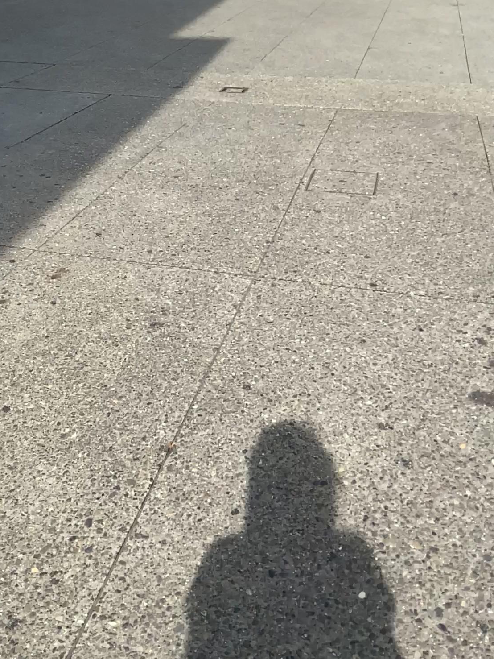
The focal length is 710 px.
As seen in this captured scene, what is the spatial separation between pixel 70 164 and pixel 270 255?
1798 mm

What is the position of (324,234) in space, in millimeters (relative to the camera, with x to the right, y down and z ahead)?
(396, -484, 3627)

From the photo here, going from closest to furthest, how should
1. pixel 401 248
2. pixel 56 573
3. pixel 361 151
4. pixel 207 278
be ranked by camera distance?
pixel 56 573
pixel 207 278
pixel 401 248
pixel 361 151

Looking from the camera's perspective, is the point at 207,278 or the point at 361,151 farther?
the point at 361,151

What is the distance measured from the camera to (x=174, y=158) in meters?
4.61

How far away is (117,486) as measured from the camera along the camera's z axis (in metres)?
2.11

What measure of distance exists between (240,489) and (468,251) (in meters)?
1.93

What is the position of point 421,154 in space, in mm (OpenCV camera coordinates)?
(1154, -1156, 4671)

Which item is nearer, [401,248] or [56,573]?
[56,573]

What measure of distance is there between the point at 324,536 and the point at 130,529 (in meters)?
0.53

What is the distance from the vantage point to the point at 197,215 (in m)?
3.83

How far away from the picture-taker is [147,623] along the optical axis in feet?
5.66

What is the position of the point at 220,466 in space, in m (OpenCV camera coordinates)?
(-0.08, 0.41, 2.19)

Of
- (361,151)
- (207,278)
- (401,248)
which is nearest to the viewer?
(207,278)

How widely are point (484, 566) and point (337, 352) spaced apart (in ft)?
3.33

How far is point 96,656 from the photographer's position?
1648 millimetres

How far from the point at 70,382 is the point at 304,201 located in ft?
6.54

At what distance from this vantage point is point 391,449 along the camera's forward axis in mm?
2257

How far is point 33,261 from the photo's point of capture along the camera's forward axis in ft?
11.0

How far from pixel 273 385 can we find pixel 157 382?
42 centimetres

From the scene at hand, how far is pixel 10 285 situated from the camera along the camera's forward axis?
314 centimetres

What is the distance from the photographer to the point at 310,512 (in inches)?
79.9
